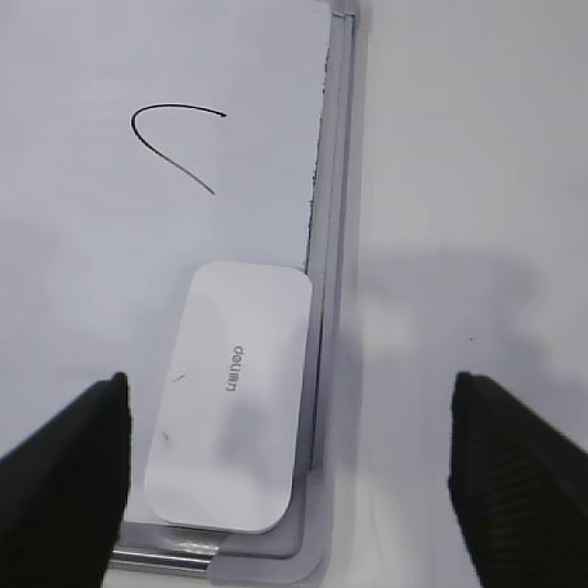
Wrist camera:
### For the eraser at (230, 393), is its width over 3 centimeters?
Yep.

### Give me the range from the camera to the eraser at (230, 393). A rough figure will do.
28 centimeters.

